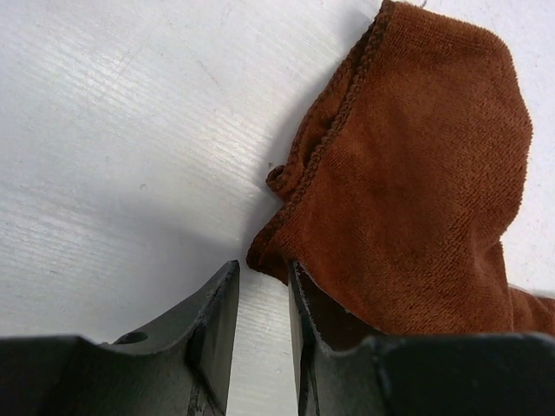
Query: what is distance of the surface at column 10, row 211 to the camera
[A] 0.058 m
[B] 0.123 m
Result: [B] 0.123 m
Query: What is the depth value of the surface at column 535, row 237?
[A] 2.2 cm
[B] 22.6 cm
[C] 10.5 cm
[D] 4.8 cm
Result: [B] 22.6 cm
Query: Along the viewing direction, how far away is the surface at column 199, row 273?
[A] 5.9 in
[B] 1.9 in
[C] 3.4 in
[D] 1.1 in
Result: [A] 5.9 in
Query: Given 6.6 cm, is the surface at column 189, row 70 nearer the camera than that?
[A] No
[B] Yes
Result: [A] No
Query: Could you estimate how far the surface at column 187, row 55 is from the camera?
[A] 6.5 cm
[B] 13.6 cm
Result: [B] 13.6 cm
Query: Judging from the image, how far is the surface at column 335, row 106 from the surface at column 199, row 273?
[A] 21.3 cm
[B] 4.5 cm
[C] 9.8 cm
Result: [C] 9.8 cm
